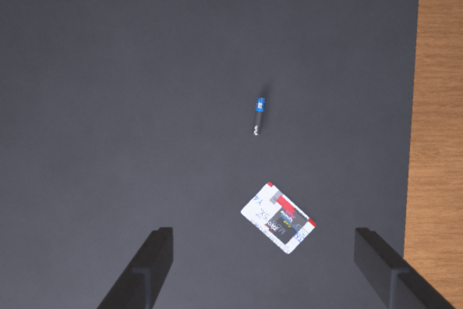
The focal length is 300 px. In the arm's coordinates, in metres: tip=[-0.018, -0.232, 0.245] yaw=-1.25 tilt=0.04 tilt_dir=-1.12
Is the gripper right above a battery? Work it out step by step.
Battery: at (259, 115)
Where the gripper would land: (242, 153)
Offset right in the picture ≈ 0.019 m
Offset up in the picture ≈ 0.047 m
Picture right, in the arm's axes = (cos(yaw), sin(yaw)) = (cos(-1.25), sin(-1.25)) = (0.315, -0.949)
Picture up, in the arm's axes = (-sin(yaw), cos(yaw)) = (0.949, 0.315)
Move = offset right × picture right + offset up × picture up = 0.019 × (0.315, -0.949) + 0.047 × (0.949, 0.315) = (0.051, -0.003) m
Goal = tip + move = (-0.018, -0.232) + (0.051, -0.003) = (0.033, -0.235) m
Length of the move = √(0.051² + (-0.003)²) = 0.051 m
Lined up (within 0.02 m)? 0.051 ≥ 0.02, so no
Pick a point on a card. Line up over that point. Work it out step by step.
Card: at (278, 218)
Where the gripper would land: (242, 153)
Offset right in the picture ≈ 0.048 m
Offset up in the picture ≈ -0.084 m
Picture right, in the arm's axes = (cos(yaw), sin(yaw)) = (cos(-1.25), sin(-1.25)) = (0.315, -0.949)
Picture up, in the arm's axes = (-sin(yaw), cos(yaw)) = (0.949, 0.315)
Move = offset right × picture right + offset up × picture up = 0.048 × (0.315, -0.949) + (-0.084) × (0.949, 0.315) = (-0.065, -0.072) m
Goal = tip + move = (-0.018, -0.232) + (-0.065, -0.072) = (-0.083, -0.304) m
Length of the move = √((-0.065)² + (-0.072)²) = 0.097 m
Lined up before the move (within 0.02 m)? 0.097 ≥ 0.02, so no
